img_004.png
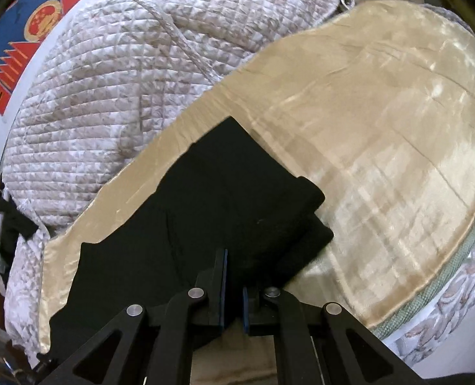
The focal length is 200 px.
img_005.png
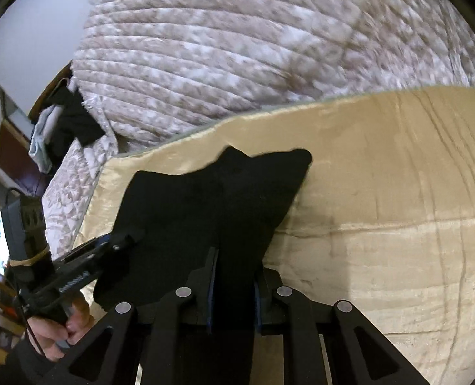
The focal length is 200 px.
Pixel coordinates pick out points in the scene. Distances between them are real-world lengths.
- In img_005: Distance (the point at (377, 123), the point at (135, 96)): 17.3in
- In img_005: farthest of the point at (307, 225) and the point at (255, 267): The point at (307, 225)
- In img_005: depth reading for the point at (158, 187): 8.5in
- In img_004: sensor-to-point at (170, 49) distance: 14.1in
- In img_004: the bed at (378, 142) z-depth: 4.5in
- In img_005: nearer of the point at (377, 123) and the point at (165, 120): The point at (377, 123)
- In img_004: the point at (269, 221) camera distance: 4.6in
